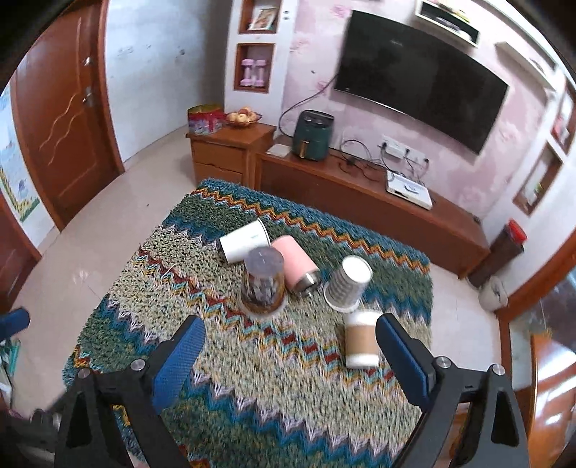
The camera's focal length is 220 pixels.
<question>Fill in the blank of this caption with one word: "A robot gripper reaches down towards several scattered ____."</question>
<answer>Cups</answer>
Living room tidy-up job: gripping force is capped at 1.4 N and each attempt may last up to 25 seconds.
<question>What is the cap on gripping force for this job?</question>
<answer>1.4 N</answer>
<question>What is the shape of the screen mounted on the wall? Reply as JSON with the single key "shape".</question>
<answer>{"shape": "rectangular"}</answer>
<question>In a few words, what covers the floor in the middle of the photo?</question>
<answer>A patterned rug</answer>
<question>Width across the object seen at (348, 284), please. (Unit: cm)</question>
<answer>approximately 6 cm</answer>
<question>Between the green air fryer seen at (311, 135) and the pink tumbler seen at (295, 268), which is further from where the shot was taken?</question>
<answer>the green air fryer</answer>
